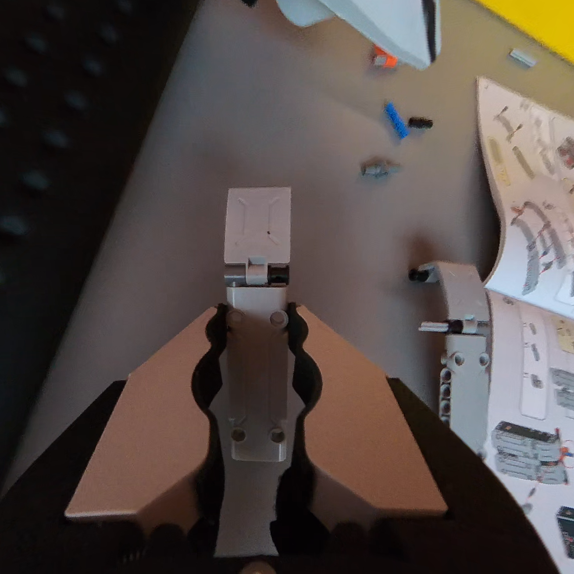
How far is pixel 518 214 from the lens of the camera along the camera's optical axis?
238 mm

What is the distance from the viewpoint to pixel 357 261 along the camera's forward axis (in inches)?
8.11

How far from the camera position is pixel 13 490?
0.06 m

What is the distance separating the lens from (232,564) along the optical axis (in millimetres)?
46

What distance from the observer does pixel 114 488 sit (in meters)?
0.06

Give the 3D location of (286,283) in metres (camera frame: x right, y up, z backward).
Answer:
(-0.001, 0.000, -0.134)

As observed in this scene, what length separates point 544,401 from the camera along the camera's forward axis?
0.20m

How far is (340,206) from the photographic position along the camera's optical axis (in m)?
0.22

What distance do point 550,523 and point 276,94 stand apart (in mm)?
285

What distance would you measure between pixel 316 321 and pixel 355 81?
0.20m

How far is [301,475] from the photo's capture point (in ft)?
0.22

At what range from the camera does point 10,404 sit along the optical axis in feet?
0.38

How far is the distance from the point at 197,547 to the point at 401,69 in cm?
31.8

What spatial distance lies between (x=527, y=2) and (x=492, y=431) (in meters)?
0.34

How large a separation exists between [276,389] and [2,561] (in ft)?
0.32

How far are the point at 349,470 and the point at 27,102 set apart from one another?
18.6 centimetres

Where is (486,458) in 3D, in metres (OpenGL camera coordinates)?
(0.101, -0.088, -0.176)

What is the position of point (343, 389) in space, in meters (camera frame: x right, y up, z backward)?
(0.014, -0.027, -0.089)
